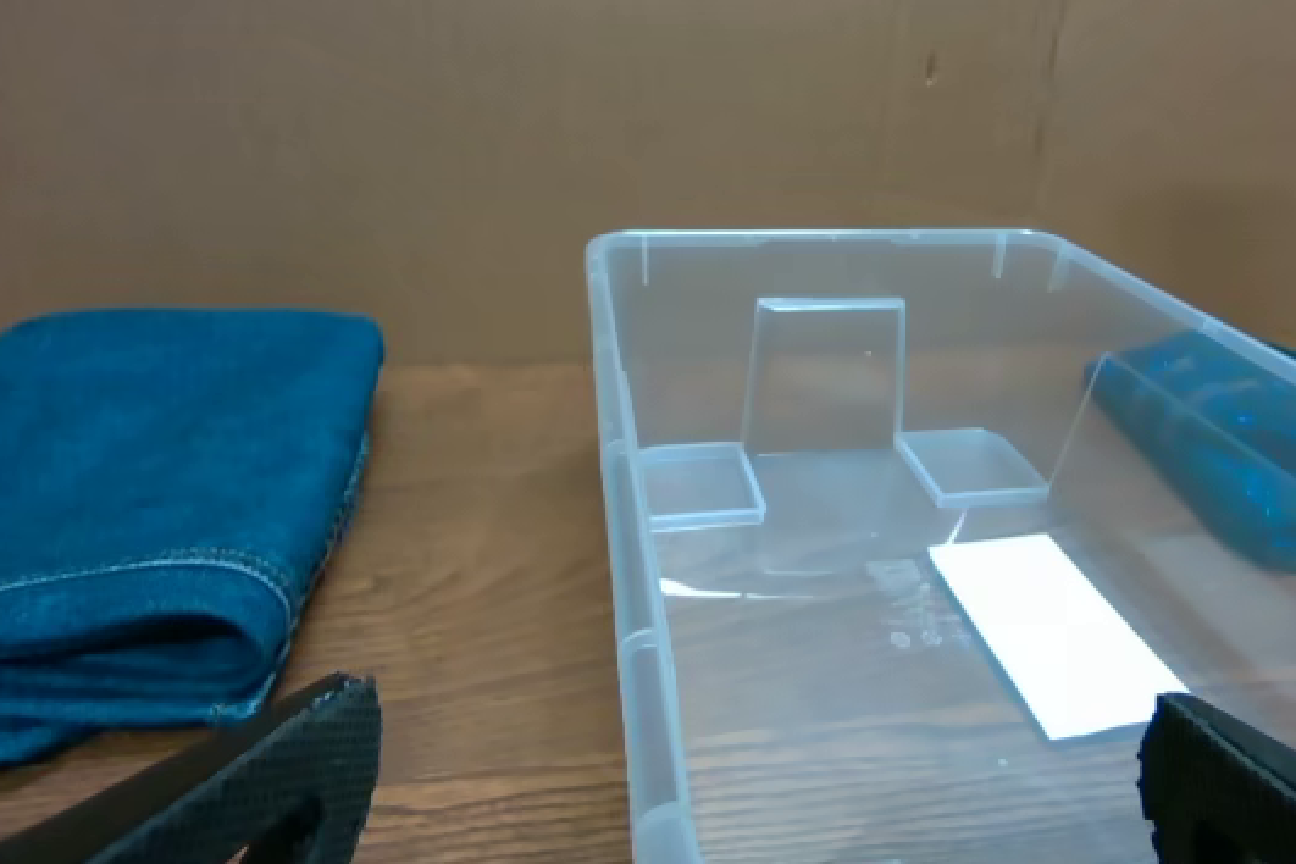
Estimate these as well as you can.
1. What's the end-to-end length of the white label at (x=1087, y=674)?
11.7 centimetres
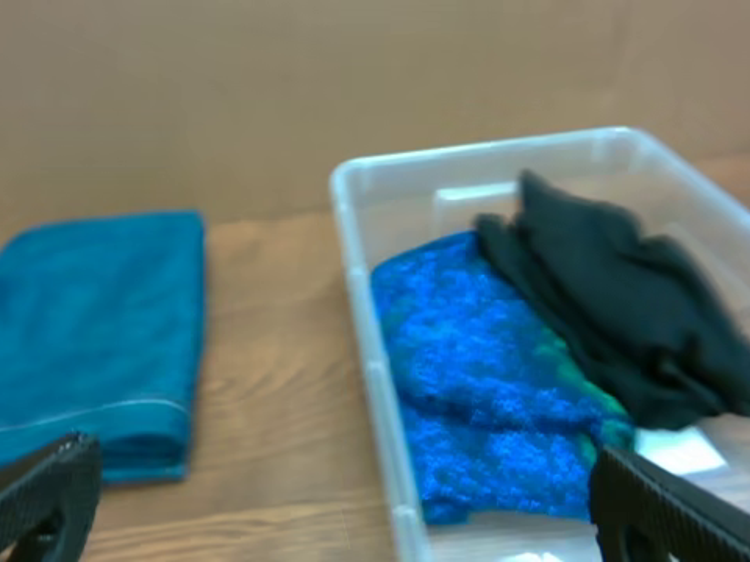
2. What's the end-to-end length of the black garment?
23.0 centimetres
